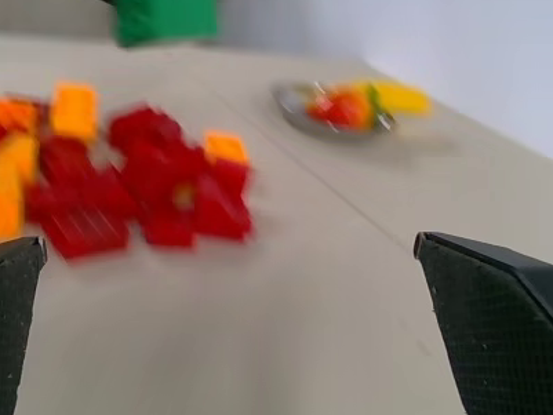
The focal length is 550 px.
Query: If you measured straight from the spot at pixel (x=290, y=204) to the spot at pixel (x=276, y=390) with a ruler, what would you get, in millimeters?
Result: 201 mm.
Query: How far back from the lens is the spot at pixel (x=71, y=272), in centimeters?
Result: 29.3 cm.
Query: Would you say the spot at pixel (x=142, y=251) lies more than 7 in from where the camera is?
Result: Yes.
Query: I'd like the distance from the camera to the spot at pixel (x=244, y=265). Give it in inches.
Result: 13.6 in.
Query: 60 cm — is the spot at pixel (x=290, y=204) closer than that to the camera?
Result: Yes.
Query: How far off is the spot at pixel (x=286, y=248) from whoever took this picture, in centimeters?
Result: 37.8 cm.
